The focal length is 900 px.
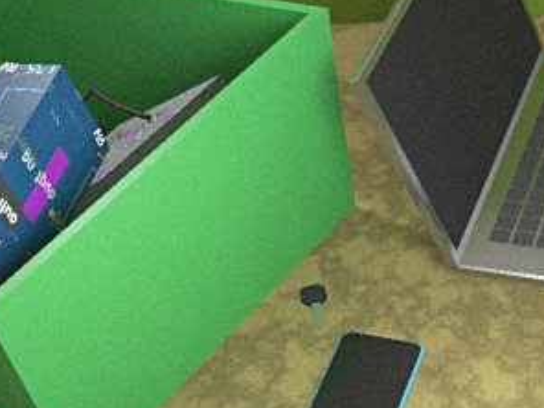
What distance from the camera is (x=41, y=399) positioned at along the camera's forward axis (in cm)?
66.2

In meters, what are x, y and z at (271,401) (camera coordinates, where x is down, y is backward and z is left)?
(0.169, -0.775, 0.001)

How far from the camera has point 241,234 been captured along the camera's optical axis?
2.654 feet

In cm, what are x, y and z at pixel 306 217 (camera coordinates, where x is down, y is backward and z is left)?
(1.4, -88.4, -3.0)

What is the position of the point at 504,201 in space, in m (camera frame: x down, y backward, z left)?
(0.001, -0.899, -0.206)

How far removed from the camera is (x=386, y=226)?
36.15 inches

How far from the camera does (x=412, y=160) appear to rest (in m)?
0.805

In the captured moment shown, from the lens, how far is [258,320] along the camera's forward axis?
2.788 ft

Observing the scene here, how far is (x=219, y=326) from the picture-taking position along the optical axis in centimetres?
82.4

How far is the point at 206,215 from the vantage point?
761 millimetres

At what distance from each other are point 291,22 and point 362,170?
0.709ft

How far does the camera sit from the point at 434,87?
85.3cm

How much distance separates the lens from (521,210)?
88.7 cm

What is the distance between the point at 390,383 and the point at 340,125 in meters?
0.251
